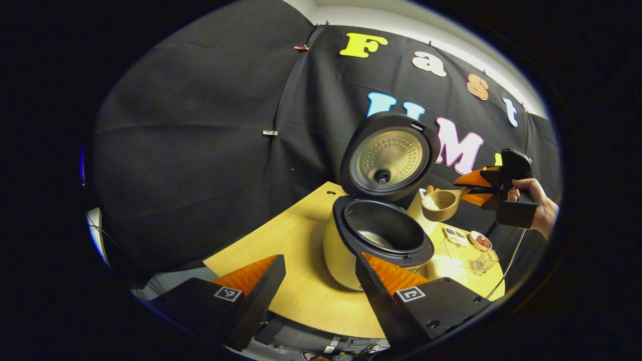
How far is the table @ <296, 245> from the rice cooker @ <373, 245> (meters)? Approx. 0.23 meters.
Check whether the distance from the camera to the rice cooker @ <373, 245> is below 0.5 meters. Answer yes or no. Yes.
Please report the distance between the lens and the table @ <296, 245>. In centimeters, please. Approx. 39 centimeters.
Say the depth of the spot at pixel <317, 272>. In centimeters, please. Approx. 32 centimeters.
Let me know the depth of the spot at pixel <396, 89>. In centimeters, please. Approx. 70 centimeters.
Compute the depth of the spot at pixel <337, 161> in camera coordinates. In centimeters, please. Approx. 91 centimeters.
